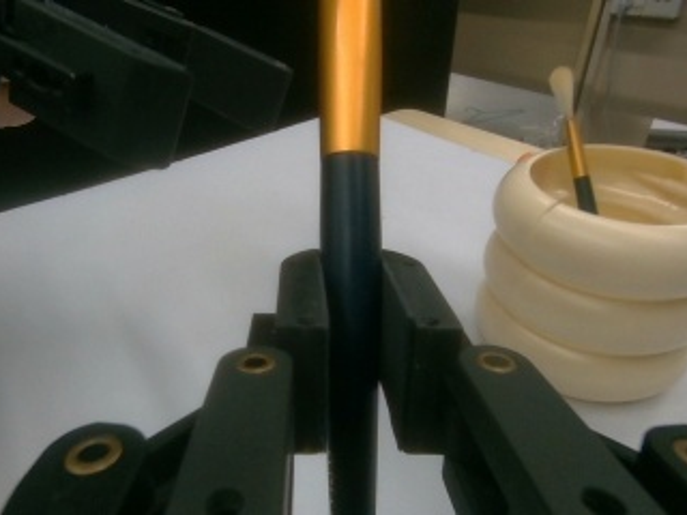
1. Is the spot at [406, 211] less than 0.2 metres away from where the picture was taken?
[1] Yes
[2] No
[2]
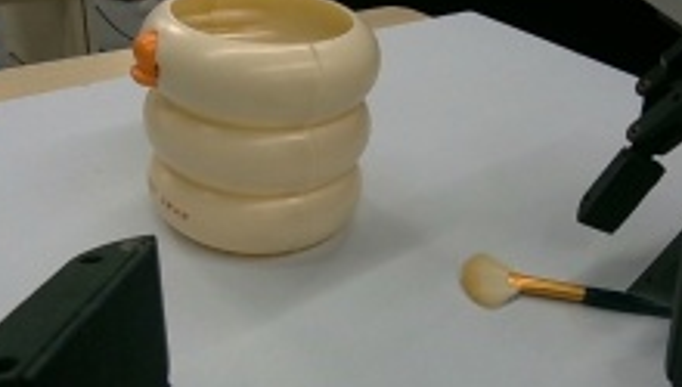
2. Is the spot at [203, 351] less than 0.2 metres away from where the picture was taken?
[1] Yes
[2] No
[2]
